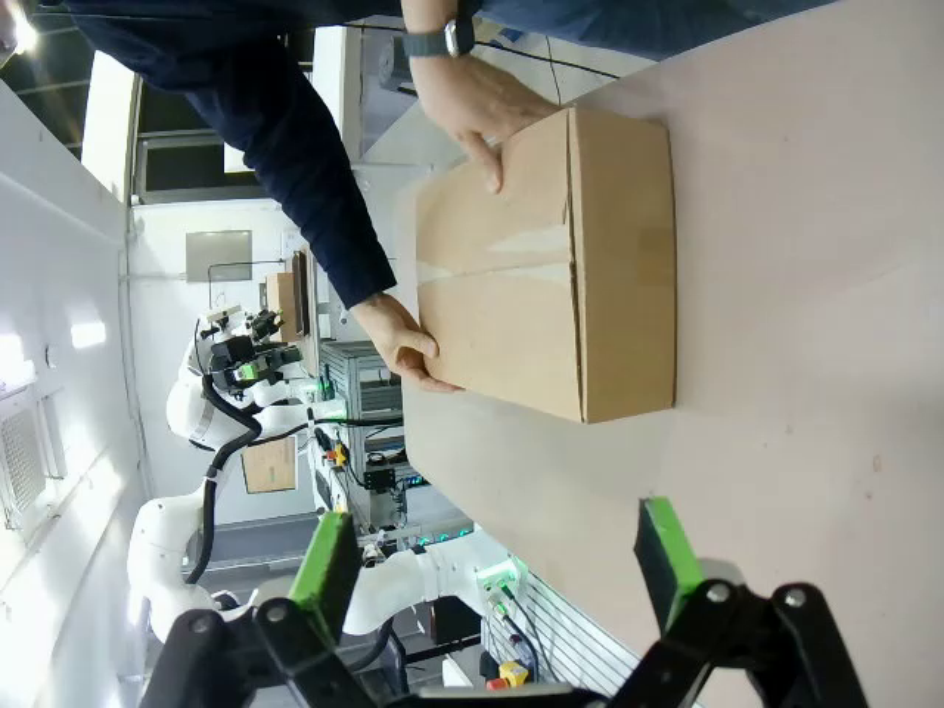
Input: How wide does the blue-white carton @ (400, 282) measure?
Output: No blue-white carton in view, so I can't say.
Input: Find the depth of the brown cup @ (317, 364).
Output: This image doesn't seem to have a brown cup in it.
